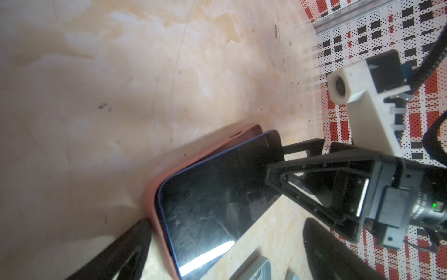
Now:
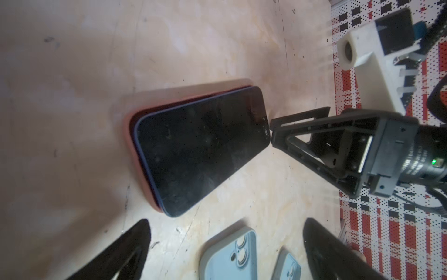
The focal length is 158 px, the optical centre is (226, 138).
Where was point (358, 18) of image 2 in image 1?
[340, 45]
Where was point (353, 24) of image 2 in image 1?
[335, 51]
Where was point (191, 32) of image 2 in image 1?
[215, 76]
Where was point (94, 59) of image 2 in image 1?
[139, 117]
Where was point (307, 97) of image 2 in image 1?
[302, 119]
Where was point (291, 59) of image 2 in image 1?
[290, 87]
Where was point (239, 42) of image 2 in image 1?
[251, 79]
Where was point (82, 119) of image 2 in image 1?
[129, 178]
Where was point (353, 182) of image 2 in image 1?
moved
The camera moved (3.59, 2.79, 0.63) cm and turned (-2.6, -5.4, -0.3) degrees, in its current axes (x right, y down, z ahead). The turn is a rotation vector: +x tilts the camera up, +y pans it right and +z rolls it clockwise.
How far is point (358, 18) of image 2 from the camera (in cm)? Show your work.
In image 1: (340, 45)
Lens distortion: small, but non-square pixels can throw off triangulation
Estimated depth ≈ 50.3 cm
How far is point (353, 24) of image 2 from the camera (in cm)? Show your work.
In image 1: (335, 51)
Lens distortion: small, but non-square pixels can throw off triangulation
Estimated depth ≈ 51.3 cm
